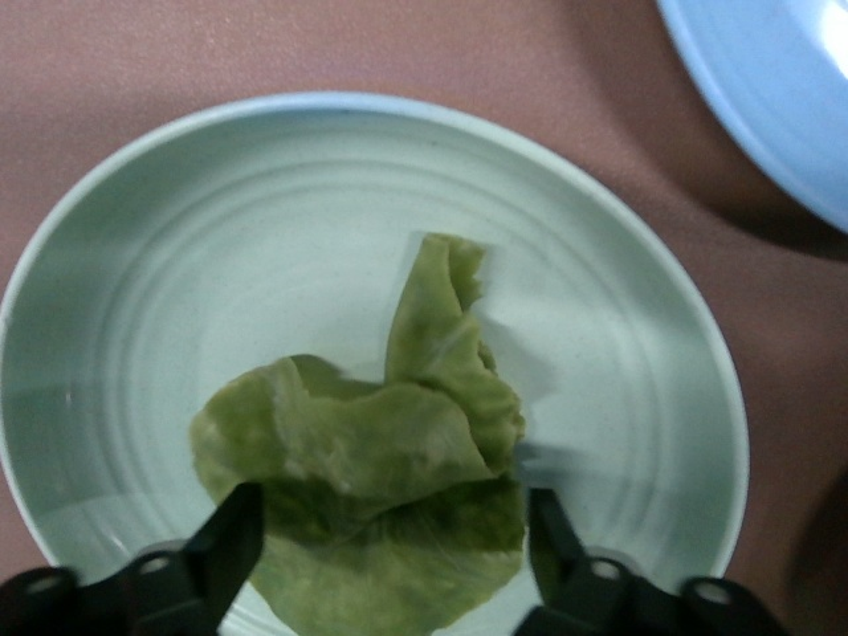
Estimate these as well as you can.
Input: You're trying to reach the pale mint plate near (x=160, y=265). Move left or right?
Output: My answer: left.
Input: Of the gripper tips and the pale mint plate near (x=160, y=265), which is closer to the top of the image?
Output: The pale mint plate near (x=160, y=265) is nearer the top of the image than the gripper tips.
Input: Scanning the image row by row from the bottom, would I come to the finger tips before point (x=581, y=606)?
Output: No.
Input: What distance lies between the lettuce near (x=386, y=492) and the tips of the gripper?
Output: About 0.039 metres straight-line.
